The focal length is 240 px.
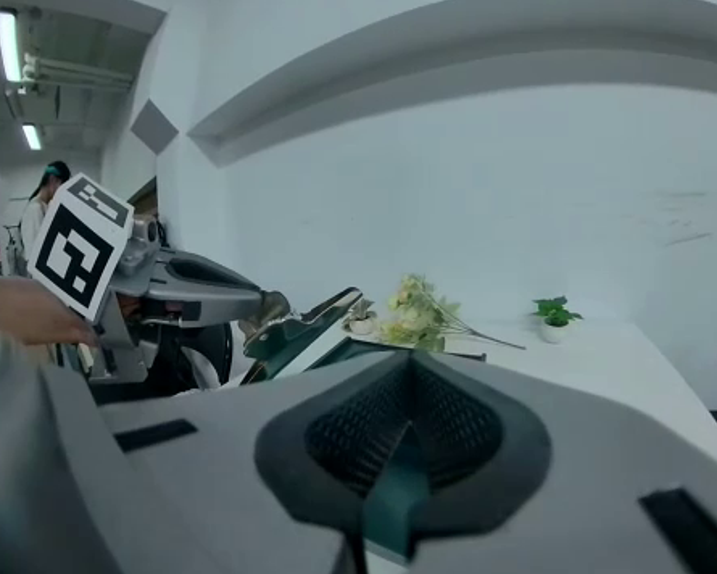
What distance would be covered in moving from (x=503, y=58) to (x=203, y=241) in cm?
131.2

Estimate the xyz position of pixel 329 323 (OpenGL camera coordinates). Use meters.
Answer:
(-0.031, -0.038, -0.265)

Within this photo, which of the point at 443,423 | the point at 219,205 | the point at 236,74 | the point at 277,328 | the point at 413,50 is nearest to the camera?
the point at 443,423

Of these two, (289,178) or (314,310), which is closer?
(314,310)

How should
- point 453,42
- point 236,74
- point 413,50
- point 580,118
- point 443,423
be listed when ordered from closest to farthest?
point 443,423, point 580,118, point 453,42, point 413,50, point 236,74

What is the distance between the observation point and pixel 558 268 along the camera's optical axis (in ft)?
1.41

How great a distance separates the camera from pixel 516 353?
416 millimetres

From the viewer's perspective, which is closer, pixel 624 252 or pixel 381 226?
pixel 624 252

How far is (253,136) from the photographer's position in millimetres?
851

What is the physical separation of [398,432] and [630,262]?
622 mm

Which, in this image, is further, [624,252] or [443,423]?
[624,252]

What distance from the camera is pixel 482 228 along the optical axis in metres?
0.50

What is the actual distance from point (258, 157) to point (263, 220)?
245mm

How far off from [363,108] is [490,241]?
50.5 centimetres

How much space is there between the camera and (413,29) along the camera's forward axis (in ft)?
1.15

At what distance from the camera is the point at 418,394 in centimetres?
10.4

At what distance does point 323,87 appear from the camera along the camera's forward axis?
0.62 metres

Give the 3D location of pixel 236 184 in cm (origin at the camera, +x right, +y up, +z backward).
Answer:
(-55.0, 41.6, -98.4)

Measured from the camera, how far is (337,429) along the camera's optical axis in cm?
7.6

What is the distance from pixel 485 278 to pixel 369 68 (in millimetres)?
666

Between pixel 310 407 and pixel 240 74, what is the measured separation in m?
0.95

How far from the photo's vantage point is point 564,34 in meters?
0.23

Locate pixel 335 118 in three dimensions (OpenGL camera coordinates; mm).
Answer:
(-90, 492, -627)
